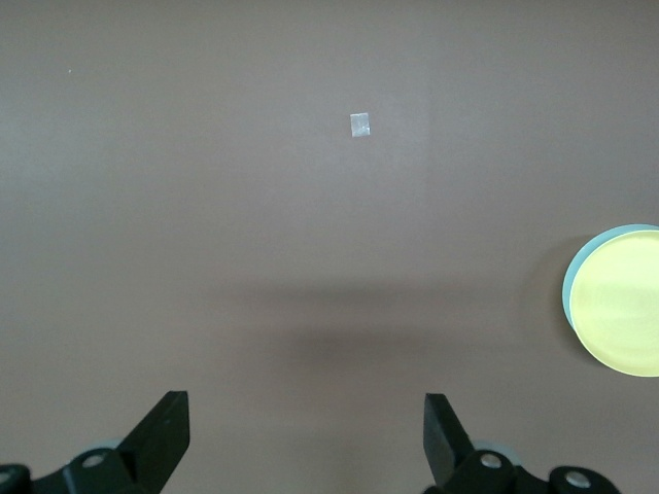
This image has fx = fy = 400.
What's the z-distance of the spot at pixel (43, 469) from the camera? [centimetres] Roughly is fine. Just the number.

65

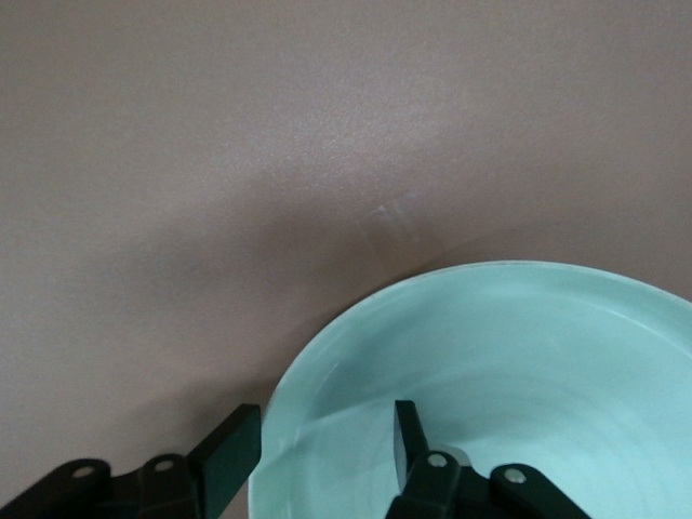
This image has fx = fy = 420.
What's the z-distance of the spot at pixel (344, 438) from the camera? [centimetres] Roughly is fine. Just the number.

15

